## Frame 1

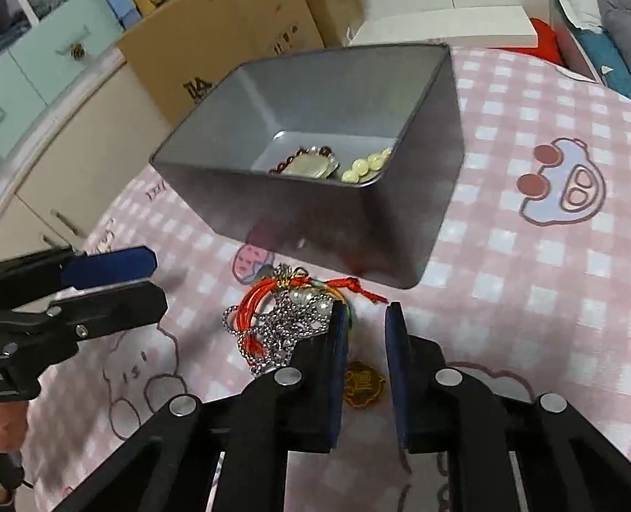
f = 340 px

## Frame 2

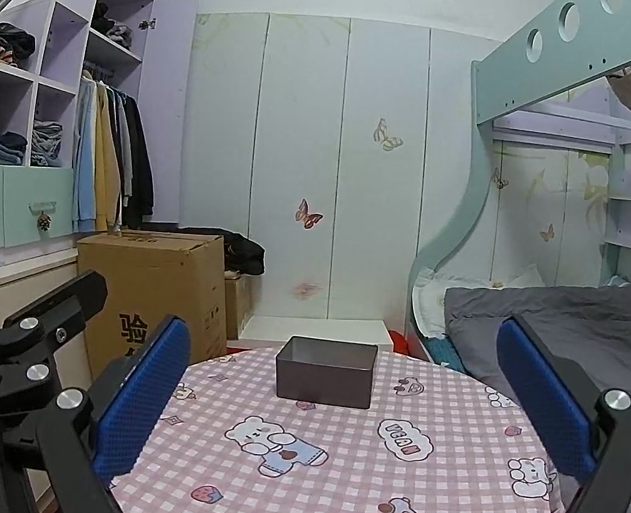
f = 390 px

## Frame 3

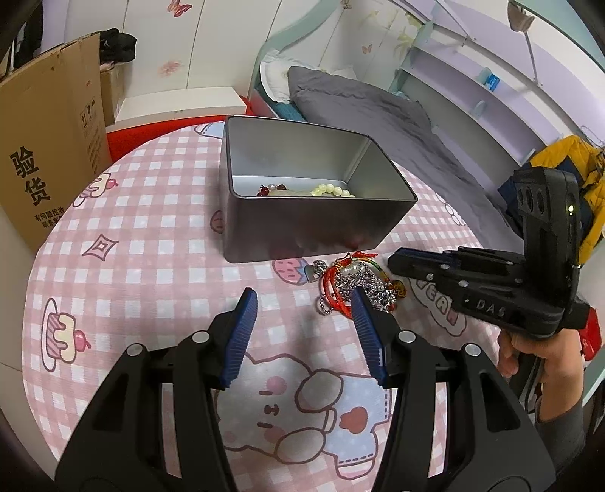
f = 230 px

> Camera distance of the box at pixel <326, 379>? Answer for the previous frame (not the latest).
21.4 inches
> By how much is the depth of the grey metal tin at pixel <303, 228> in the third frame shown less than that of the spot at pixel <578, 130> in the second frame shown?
56.6 inches
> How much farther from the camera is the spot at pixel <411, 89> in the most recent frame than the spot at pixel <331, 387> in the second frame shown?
37.7 inches
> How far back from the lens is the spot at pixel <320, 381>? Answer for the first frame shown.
3.3 inches
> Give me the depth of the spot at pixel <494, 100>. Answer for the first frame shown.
7.2 inches
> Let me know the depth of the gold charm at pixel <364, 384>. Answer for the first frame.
5.0 inches
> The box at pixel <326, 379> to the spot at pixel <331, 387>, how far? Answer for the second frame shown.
0.6 inches
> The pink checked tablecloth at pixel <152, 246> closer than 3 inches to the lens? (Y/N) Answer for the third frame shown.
N
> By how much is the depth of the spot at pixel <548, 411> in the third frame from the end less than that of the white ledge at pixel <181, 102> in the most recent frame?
31.8 inches
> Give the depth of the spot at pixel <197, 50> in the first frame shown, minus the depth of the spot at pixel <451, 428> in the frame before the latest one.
8.4 inches
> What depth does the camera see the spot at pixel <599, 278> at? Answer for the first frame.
4.3 inches
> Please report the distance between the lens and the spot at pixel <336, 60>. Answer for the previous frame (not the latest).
64.7 inches
